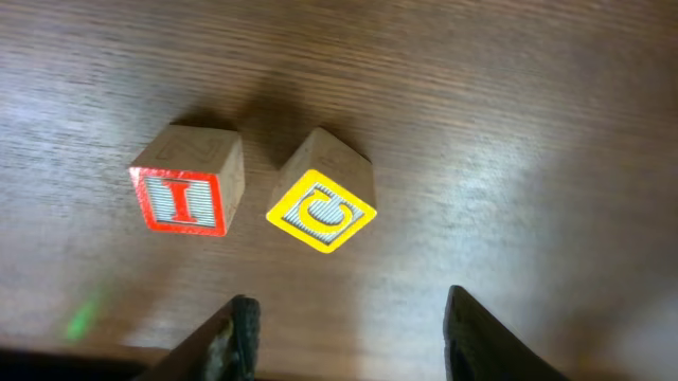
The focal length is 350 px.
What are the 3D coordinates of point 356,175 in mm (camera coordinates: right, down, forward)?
(6, -6, 127)

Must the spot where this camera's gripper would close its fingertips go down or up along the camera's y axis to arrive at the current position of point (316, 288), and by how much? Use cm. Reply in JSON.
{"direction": "down", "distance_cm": 2.3}

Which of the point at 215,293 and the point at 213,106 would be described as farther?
the point at 215,293

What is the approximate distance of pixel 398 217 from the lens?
0.537ft

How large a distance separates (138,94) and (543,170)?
16.7cm

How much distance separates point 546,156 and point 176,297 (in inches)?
8.34

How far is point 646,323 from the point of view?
0.692ft

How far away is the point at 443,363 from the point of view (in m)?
0.247

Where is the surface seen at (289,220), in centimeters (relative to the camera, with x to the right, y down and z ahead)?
(-1.8, 1.1, 12.5)

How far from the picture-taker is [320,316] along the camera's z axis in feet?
0.707

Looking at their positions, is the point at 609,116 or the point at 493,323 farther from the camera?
the point at 609,116

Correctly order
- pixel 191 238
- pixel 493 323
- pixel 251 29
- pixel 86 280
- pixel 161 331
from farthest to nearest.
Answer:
pixel 161 331 → pixel 86 280 → pixel 191 238 → pixel 251 29 → pixel 493 323

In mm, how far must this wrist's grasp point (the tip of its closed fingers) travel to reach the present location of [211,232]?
62

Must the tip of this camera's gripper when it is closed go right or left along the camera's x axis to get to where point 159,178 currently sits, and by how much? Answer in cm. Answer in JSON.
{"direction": "left", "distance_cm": 6.0}

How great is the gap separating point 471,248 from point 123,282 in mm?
197

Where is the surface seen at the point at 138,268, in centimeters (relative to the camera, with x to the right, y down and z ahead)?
(-11.4, 4.4, 19.2)

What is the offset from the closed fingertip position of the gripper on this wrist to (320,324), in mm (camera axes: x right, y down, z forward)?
(-12, 52, 126)

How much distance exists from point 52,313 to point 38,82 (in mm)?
172

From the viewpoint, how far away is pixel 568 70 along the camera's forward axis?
0.393 feet

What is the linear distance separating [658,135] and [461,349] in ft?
0.411

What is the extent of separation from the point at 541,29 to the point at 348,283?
0.485 feet

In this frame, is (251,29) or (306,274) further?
(306,274)

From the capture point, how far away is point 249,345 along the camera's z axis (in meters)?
0.093

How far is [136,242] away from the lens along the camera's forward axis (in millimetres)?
179

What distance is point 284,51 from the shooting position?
119 millimetres

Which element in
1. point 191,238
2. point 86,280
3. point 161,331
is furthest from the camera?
point 161,331

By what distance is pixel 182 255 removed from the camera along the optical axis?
0.604 feet
